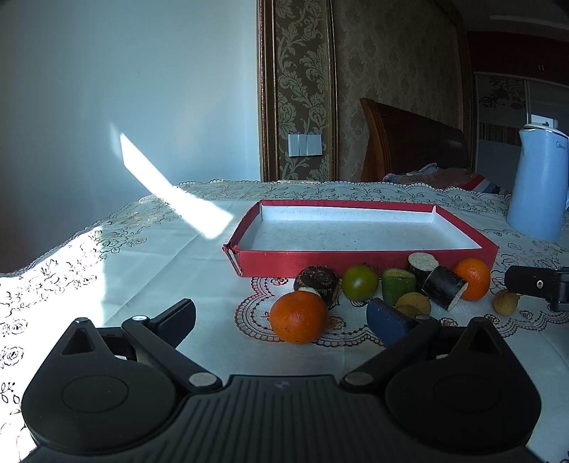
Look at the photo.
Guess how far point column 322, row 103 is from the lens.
around 40.7 inches
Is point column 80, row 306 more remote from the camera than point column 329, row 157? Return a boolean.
false
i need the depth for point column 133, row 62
around 25.2 inches
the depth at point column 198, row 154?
around 34.7 inches
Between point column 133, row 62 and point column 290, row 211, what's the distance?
around 30.2 inches
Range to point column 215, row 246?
around 13.8 inches
